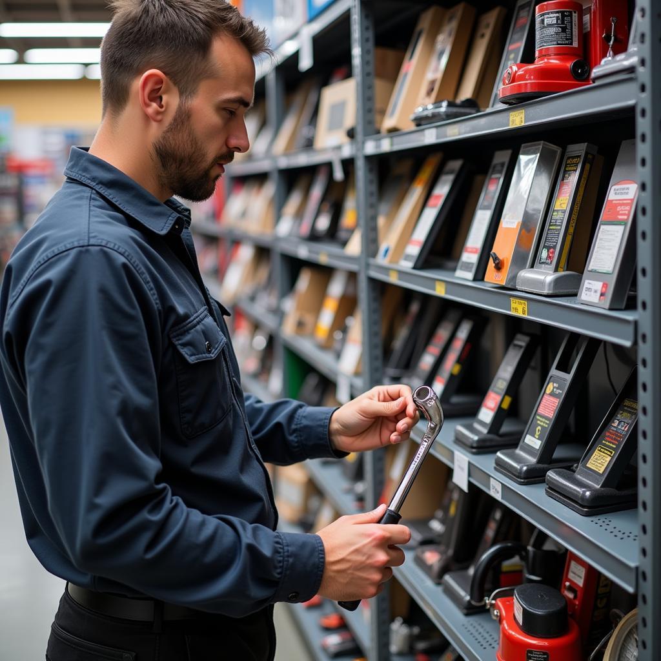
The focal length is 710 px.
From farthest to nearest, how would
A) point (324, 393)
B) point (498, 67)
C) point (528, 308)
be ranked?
point (324, 393)
point (498, 67)
point (528, 308)

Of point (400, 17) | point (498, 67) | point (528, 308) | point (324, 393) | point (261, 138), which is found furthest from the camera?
point (261, 138)

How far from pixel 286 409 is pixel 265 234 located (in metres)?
2.46

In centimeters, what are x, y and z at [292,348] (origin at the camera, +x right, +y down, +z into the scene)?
(-20, 10, 381)

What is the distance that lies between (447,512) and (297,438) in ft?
2.53

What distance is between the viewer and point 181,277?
1.35 metres

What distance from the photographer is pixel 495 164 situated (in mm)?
1819

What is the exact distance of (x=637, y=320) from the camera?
111 cm

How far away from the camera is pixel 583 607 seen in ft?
5.17

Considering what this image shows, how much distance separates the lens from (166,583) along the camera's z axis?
1134mm

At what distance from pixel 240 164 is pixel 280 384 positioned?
4.96ft

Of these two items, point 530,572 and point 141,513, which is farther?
point 530,572

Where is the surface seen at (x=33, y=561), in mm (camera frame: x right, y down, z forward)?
(-1687, 1316, 4027)

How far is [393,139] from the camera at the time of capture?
82.3 inches

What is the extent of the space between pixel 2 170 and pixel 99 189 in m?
11.0

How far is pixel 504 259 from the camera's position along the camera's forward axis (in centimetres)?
161

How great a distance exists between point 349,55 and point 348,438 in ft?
7.48

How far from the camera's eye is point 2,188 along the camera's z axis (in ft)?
36.4

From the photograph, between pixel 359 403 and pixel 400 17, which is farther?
pixel 400 17

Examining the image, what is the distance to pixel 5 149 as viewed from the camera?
41.3 feet

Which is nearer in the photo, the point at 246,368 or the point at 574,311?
the point at 574,311

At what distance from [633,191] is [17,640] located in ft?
10.8

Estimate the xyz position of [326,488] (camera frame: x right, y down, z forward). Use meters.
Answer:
(-0.02, 0.69, 3.09)
